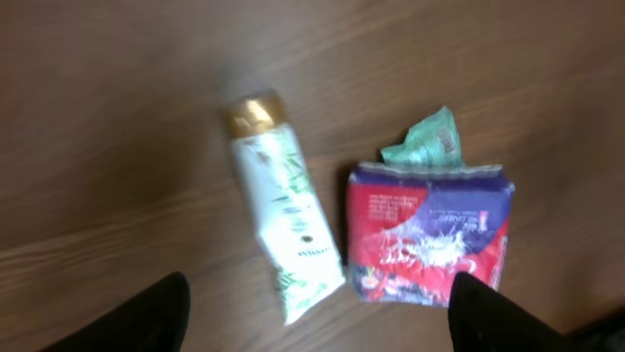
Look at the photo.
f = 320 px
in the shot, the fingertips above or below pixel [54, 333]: above
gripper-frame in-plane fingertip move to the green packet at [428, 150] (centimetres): right 11.0 and down 3.9
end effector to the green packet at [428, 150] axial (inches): 8.5
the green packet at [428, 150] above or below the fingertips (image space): above
